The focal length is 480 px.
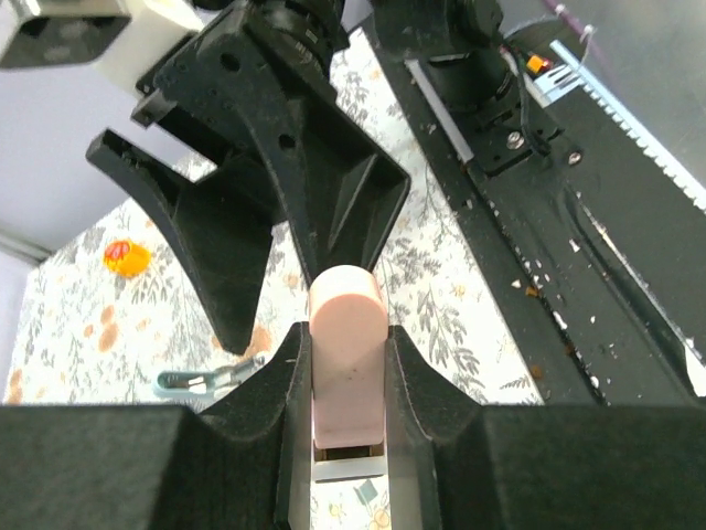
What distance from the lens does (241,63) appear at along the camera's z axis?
16.1 centimetres

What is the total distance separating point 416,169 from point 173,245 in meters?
0.293

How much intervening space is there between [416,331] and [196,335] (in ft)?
0.890

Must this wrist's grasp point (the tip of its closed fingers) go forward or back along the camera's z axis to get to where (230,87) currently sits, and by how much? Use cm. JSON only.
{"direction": "forward", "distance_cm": 2.1}

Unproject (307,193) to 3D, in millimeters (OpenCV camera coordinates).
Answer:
(-17, -27, 182)

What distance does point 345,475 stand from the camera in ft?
0.501

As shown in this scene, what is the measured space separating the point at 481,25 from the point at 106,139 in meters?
0.283

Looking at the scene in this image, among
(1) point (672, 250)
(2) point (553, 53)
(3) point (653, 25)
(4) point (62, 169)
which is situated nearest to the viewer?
(1) point (672, 250)

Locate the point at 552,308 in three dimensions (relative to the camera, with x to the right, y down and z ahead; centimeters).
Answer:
(14.6, 3.2, 34.3)

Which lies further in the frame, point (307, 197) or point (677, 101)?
point (677, 101)

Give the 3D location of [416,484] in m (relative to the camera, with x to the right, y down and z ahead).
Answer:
(0.008, 0.027, 0.057)

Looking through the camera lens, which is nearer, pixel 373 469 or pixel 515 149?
pixel 373 469

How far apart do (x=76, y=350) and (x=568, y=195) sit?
2.114ft

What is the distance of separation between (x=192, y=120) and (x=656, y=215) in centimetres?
31.0

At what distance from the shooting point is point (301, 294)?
1.574 ft

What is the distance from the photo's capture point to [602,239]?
0.343 m

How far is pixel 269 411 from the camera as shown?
0.079 m

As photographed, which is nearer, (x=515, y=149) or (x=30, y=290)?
(x=515, y=149)

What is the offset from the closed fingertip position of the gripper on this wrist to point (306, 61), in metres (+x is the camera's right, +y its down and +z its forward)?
(-0.018, -0.096, 0.029)

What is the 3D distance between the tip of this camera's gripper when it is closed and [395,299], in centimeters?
27.2

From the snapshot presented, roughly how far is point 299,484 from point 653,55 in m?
0.453

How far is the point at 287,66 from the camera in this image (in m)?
0.170

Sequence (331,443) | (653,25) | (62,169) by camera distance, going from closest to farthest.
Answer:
1. (331,443)
2. (653,25)
3. (62,169)

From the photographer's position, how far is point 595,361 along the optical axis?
1.026 ft

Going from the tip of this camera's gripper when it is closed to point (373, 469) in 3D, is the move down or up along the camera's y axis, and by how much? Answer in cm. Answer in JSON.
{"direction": "down", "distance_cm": 4.7}

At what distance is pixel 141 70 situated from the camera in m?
0.205

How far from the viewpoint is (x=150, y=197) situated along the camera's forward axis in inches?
9.03
